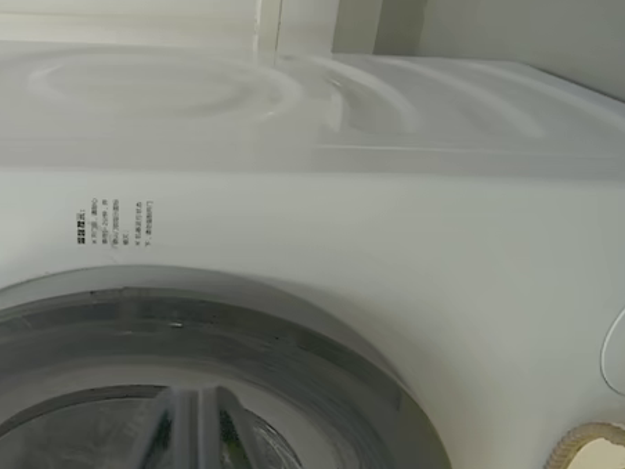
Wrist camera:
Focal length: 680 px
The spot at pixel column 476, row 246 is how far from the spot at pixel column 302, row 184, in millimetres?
around 115 millimetres

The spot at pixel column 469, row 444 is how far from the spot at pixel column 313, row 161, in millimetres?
around 243 millimetres

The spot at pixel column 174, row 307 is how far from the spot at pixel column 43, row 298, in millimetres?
around 76 millimetres

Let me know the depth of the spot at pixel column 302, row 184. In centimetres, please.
around 39.1 centimetres

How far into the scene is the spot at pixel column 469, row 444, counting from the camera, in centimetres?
around 50.4 centimetres

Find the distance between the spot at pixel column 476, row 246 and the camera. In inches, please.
around 16.9 inches

